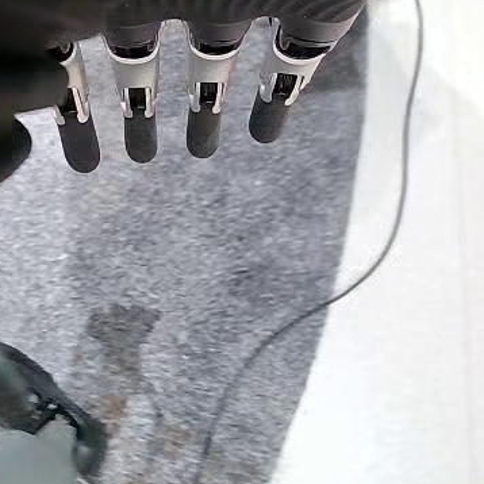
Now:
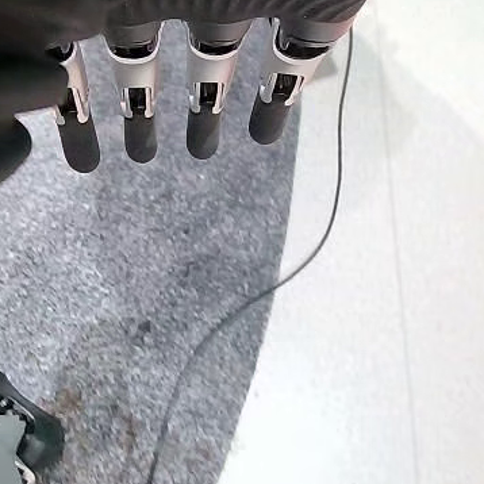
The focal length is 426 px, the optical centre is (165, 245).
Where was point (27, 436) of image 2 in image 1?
[76, 440]
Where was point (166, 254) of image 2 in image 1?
[218, 262]
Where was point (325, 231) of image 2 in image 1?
[386, 244]
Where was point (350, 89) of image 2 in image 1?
[419, 93]
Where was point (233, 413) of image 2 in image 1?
[281, 429]
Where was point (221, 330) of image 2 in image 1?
[272, 343]
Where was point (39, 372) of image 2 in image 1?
[86, 376]
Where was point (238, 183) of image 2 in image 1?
[295, 190]
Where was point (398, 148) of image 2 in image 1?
[468, 157]
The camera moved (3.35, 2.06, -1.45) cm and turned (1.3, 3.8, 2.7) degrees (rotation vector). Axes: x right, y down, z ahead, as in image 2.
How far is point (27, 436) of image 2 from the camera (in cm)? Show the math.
In image 1: (76, 440)
Lens distortion: small
Corrected for the turn = (76, 440) rotated by (-1.3, -3.8, -2.7) degrees = (55, 460)
Parallax in x = 55 - 27 = 28 px
Pixels from centre = 55 - 165 = -110 px
Depth = (focal length × move right - pixels from centre × move ahead) / parallax = (426 × 3.35 - (-110) × (-1.45)) / 28 = (1427.1 - 159.5) / 28 = 1267.6 / 28 = 45.3 cm
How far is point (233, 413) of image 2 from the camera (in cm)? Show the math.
In image 1: (281, 429)
Lens distortion: small
Corrected for the turn = (281, 429) rotated by (-1.3, -3.8, -2.7) degrees = (261, 432)
Parallax in x = 261 - 233 = 28 px
Pixels from centre = 261 - 165 = 96 px
Depth = (focal length × move right - pixels from centre × move ahead) / parallax = (426 × 3.35 - 96 × (-1.45)) / 28 = (1427.1 - (-139.2)) / 28 = 1566.3 / 28 = 55.9 cm
